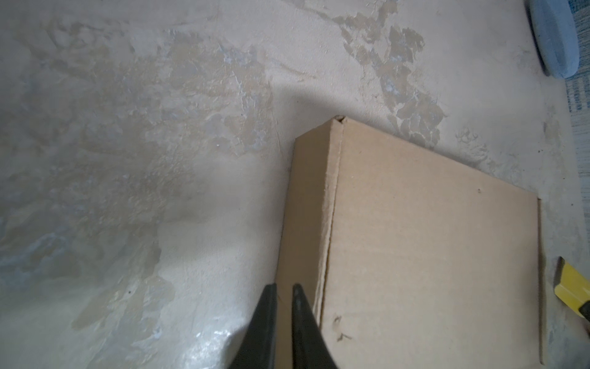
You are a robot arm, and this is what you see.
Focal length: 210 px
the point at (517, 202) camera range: 8 inches
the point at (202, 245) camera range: 5 inches
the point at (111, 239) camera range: 5 inches
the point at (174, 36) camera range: 6 inches
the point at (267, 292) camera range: 3 inches
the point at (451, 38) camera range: 11 inches
